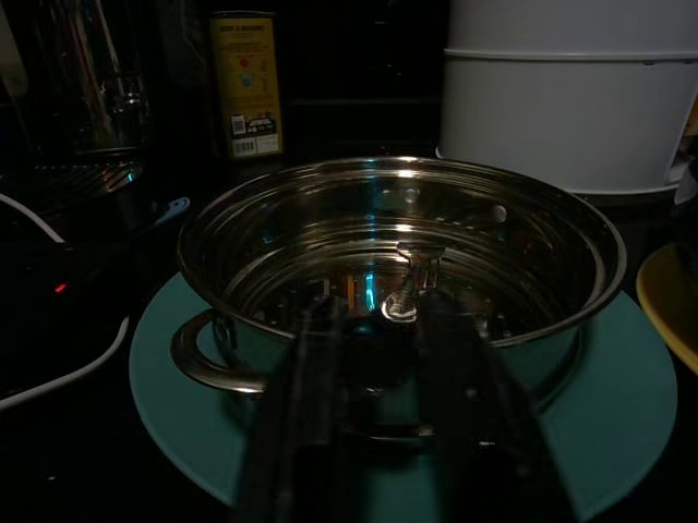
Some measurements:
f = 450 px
the depth at the surface at x=215, y=246? 7.1 in
the depth at the surface at x=63, y=292? 7.6 in
the depth at the surface at x=645, y=183? 13.9 in
the depth at the surface at x=462, y=157? 16.9 in
the depth at the surface at x=435, y=333? 3.6 in
the depth at the surface at x=479, y=336? 3.5 in
The surface at x=645, y=183 to the surface at x=215, y=246, how far? 13.7 in
i need the depth for the surface at x=289, y=429 2.7 in
